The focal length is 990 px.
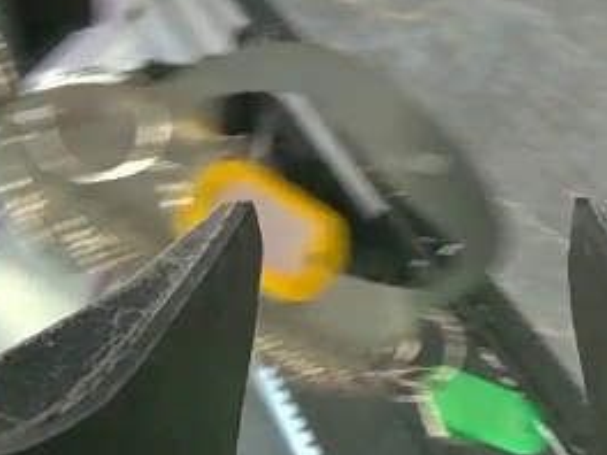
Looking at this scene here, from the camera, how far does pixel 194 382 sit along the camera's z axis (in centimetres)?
10.9

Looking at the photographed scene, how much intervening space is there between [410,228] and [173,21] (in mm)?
331

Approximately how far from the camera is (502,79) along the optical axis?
58.3cm

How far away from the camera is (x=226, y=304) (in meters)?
0.12

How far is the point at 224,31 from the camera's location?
77.3 cm

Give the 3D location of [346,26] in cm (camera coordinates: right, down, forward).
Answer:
(3.1, -14.2, 68.7)

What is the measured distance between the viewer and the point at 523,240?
540mm

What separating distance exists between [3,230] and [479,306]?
477mm

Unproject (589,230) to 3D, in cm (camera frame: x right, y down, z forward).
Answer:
(3.9, 0.0, 13.2)

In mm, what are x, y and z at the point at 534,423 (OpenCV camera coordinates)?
(117, 98, 501)

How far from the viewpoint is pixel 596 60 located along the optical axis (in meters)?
0.54

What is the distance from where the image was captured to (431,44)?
630mm

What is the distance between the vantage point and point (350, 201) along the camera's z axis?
62.7 centimetres

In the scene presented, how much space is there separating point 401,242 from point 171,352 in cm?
49.9

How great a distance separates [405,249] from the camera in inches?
23.15
